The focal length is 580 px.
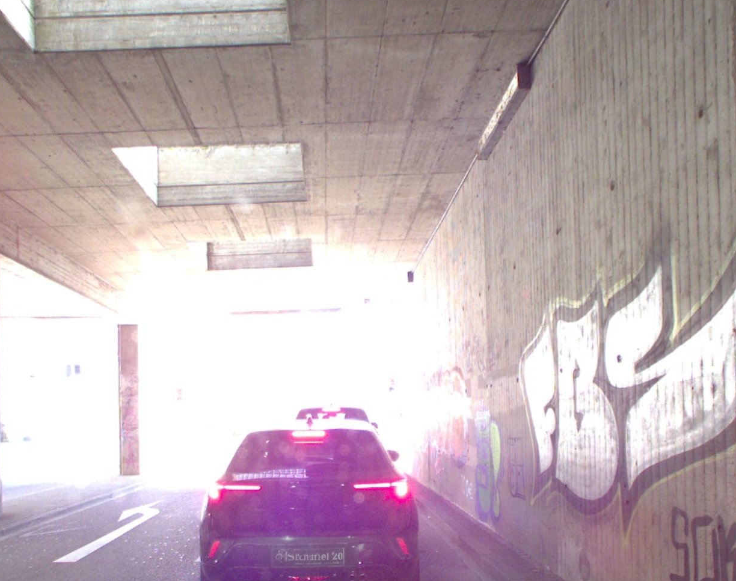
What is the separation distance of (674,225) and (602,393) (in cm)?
134

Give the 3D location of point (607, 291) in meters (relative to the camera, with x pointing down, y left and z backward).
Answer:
(0.04, -1.73, -4.47)

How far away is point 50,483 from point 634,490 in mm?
14069

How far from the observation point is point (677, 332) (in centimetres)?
355

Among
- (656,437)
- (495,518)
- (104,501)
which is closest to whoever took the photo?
(656,437)

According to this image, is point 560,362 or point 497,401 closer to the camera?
point 560,362

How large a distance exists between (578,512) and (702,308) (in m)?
2.11

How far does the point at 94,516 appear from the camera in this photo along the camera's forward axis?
336 inches

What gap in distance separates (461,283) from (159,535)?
563 centimetres

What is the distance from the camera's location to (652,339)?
12.6 ft

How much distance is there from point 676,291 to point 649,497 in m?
1.28

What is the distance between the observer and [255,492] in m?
4.27

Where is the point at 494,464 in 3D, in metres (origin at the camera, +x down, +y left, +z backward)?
(2.13, -1.55, -7.04)

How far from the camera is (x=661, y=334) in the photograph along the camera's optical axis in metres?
3.73

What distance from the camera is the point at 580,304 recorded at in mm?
4848

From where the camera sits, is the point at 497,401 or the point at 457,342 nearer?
the point at 497,401

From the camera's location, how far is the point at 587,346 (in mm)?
4711

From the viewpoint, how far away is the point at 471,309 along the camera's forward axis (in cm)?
846

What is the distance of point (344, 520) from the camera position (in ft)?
13.7

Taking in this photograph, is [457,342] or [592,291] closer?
[592,291]

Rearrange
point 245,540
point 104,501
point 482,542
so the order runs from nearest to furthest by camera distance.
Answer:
point 245,540 → point 482,542 → point 104,501

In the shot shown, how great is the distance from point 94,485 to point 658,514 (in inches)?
475

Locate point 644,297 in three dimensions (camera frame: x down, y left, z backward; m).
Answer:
(0.07, -1.75, -3.93)
